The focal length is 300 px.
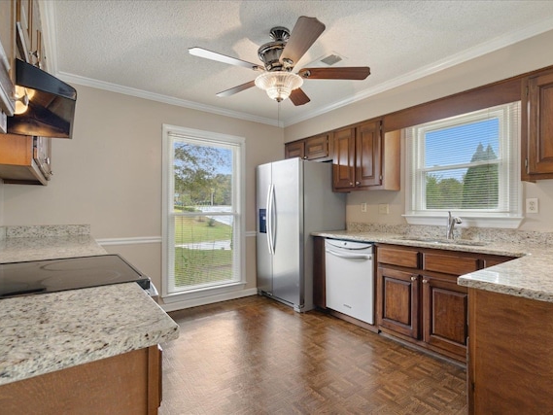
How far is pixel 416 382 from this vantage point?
2069mm

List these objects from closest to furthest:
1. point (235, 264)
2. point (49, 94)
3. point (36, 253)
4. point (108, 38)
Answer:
1. point (49, 94)
2. point (36, 253)
3. point (108, 38)
4. point (235, 264)

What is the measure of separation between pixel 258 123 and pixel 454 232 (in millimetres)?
2833

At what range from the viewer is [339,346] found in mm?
2603

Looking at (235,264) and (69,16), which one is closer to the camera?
(69,16)

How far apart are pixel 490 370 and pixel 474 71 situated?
2316mm

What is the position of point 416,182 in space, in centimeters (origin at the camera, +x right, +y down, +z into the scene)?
(150, -27, 322)

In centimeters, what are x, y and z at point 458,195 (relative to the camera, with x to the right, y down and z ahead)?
(176, -11, 291)

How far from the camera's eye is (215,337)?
109 inches

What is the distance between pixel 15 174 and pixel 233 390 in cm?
210

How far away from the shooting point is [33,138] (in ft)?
5.12

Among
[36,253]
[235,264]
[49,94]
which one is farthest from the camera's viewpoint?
[235,264]

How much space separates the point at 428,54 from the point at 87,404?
3083mm

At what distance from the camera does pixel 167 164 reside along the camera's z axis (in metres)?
3.53

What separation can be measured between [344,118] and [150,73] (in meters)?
2.18

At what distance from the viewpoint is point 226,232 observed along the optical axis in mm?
4040

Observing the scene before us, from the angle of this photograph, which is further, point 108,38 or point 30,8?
point 108,38

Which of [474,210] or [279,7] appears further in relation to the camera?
[474,210]

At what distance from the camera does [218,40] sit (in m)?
2.33

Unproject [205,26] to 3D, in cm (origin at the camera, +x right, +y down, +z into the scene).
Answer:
(-51, -129, 216)

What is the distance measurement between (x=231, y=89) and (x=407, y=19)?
54.1 inches

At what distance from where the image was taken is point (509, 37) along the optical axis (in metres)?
2.26

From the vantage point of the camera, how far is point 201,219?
3.83 m
